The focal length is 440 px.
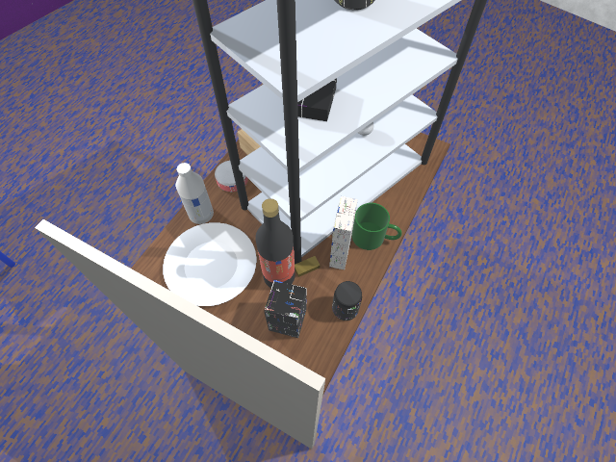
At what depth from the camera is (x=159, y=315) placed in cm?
84.4

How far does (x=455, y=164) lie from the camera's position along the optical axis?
7.263 feet

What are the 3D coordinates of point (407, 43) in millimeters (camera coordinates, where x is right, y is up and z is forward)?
(214, 402, 950)

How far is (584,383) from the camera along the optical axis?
1.68 metres

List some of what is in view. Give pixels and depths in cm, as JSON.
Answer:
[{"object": "box", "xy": [343, 232], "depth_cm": 91.3}, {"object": "jar", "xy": [346, 300], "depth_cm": 92.2}, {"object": "block", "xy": [307, 266], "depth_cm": 105.2}]

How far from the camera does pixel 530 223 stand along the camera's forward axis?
203.8 centimetres

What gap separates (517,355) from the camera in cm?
173.3

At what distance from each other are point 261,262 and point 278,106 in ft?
1.06

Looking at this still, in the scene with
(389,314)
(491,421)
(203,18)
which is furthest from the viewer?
(389,314)

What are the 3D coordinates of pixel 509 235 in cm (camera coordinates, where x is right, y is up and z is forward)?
(91.6, -2.0, 200.7)

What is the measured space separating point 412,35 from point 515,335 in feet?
4.32

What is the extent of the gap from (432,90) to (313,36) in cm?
196.2

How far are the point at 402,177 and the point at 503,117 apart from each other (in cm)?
149.3

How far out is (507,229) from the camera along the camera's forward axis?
2022 millimetres

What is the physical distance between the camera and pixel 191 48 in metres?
2.65

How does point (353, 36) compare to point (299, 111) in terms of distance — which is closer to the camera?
point (353, 36)

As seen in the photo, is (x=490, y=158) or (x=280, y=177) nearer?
(x=280, y=177)

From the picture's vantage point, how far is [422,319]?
5.931 feet
